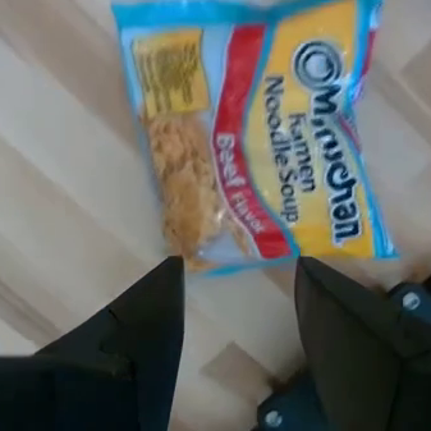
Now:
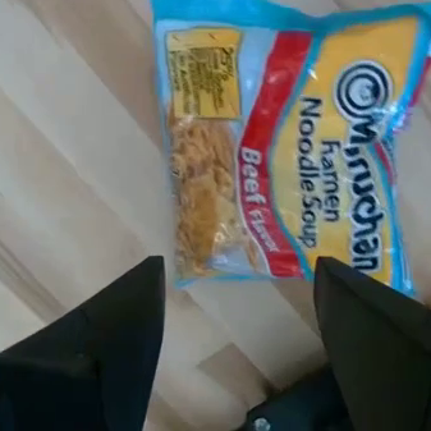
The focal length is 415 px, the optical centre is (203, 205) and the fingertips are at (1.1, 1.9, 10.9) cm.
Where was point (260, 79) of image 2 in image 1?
[223, 69]
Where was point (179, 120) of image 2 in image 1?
[153, 120]
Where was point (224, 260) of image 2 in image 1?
[213, 250]
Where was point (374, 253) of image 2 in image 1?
[353, 218]
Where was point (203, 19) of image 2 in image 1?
[164, 24]
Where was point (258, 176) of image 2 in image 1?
[235, 159]
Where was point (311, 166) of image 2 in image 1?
[282, 140]
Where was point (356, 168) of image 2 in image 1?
[323, 137]
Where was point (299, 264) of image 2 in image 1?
[286, 240]
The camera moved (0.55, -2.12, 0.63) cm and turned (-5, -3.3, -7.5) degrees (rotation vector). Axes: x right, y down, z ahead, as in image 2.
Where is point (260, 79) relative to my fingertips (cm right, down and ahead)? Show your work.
In image 1: (223, 69)
Lens distortion: small
Without the rotation = (223, 69) rotated by (5, 3.3, 7.5) degrees = (269, 32)
Disparity in y = 32 - 79 = -47 px
Pixels from centre = 32 - 205 = -173 px
Depth = (focal length · move down - pixels from centre · move ahead) / disparity = (415 · (-2.12) - (-173) · 0.63) / (-47) = (-879.8 - (-108.99)) / (-47) = -770.81 / (-47) = 16.4 cm
Right of the camera = (x - centre x) · depth / focal length = (260 - 203) · 16.4 / 415 = 2.3 cm
Down from the camera = (y - centre y) · depth / focal length = (79 - 205) · 16.4 / 415 = -5.0 cm
Offset = (right, down, depth) - fingertips = (2.3, -5.0, 16.4) - (1.1, 1.9, 10.9) = (1.2, -6.9, 5.5) cm
Is that point where the fingertips would close? no
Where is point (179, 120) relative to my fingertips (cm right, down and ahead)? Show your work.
In image 1: (153, 120)
Lens distortion: small
Without the rotation = (153, 120) rotated by (5, 3.3, 7.5) degrees = (190, 78)
Disparity in y = 78 - 120 = -42 px
Pixels from centre = 78 - 205 = -127 px
Depth = (focal length · move down - pixels from centre · move ahead) / disparity = (415 · (-2.12) - (-127) · 0.63) / (-42) = (-879.8 - (-80.01)) / (-42) = -799.79 / (-42) = 19.0 cm
Right of the camera = (x - centre x) · depth / focal length = (179 - 203) · 19.0 / 415 = -1.1 cm
Down from the camera = (y - centre y) · depth / focal length = (120 - 205) · 19.0 / 415 = -3.9 cm
Offset = (right, down, depth) - fingertips = (-1.1, -3.9, 19.0) - (1.1, 1.9, 10.9) = (-2.2, -5.8, 8.1) cm
Is that point where the fingertips would close? no
